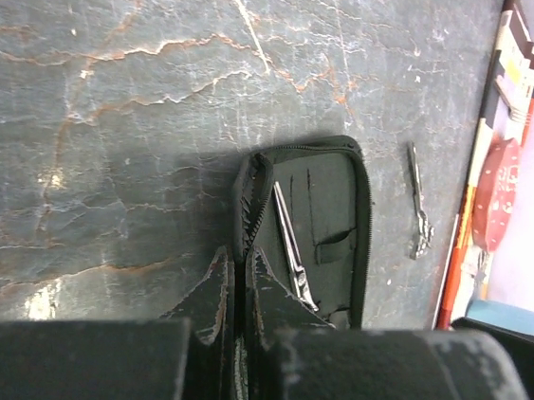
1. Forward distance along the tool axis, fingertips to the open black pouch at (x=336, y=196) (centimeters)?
9.7
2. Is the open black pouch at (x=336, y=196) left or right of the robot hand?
right
